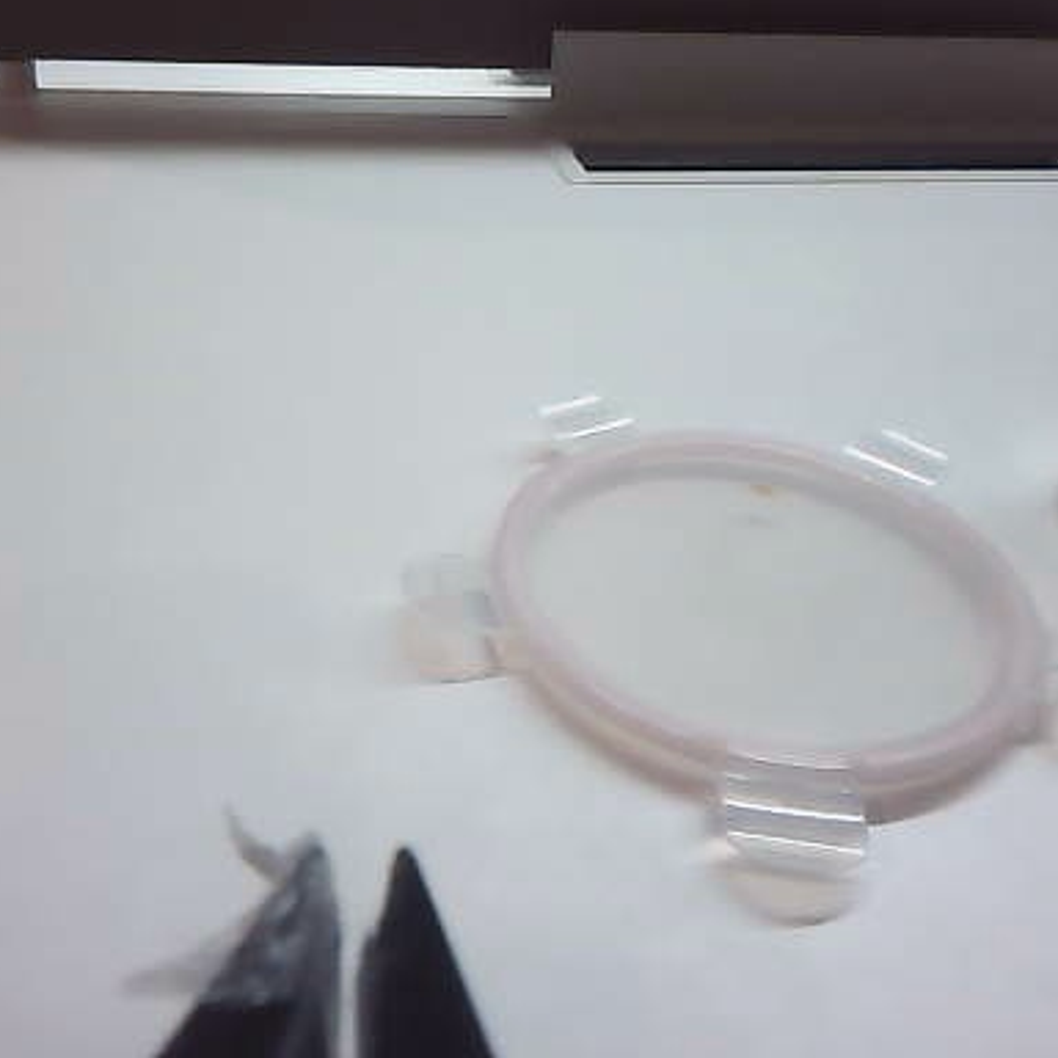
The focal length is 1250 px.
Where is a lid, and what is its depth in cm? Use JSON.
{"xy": [742, 604], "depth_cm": 37.0}
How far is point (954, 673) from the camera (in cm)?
35.0
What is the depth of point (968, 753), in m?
0.323
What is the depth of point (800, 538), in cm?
40.0
